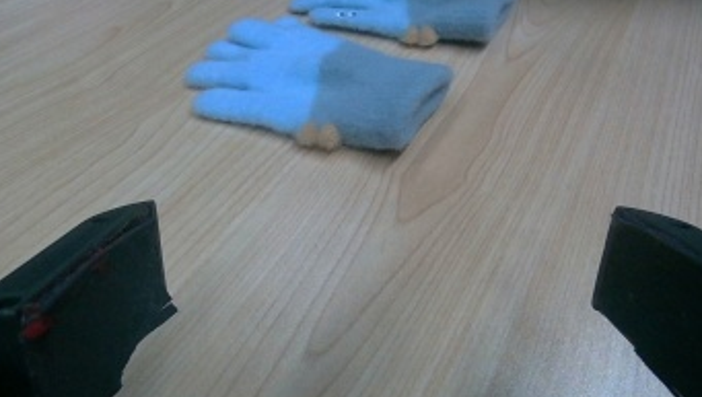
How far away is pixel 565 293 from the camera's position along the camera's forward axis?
0.468 ft

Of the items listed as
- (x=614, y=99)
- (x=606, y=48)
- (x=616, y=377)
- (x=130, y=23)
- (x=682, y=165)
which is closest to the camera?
(x=616, y=377)

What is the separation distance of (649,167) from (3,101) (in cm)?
30.3

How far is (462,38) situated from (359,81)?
8.2 centimetres

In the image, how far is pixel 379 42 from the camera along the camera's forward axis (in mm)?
255

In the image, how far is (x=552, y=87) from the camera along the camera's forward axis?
22.2 cm

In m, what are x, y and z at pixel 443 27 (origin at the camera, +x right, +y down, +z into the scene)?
(0.050, -0.093, 0.247)

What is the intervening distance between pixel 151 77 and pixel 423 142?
5.86 inches

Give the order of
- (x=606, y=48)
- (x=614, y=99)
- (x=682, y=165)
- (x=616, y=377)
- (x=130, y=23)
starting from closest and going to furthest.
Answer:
(x=616, y=377) < (x=682, y=165) < (x=614, y=99) < (x=606, y=48) < (x=130, y=23)

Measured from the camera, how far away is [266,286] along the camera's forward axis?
0.14 metres

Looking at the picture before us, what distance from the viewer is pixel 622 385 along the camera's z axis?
123 mm

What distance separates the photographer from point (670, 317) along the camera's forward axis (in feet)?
0.24

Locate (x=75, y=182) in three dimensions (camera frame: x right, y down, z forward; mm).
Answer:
(-114, -7, 181)

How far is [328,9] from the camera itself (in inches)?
10.71

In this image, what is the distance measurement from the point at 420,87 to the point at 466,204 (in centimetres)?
5.5

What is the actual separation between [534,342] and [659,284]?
0.06m

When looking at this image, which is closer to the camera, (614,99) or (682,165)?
(682,165)

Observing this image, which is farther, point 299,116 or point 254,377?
point 299,116

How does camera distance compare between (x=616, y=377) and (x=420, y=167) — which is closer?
(x=616, y=377)

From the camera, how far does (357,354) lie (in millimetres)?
129

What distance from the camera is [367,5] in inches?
10.52

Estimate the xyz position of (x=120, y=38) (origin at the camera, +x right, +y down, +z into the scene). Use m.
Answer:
(-0.140, -0.098, 0.268)

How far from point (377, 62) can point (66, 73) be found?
6.73 inches
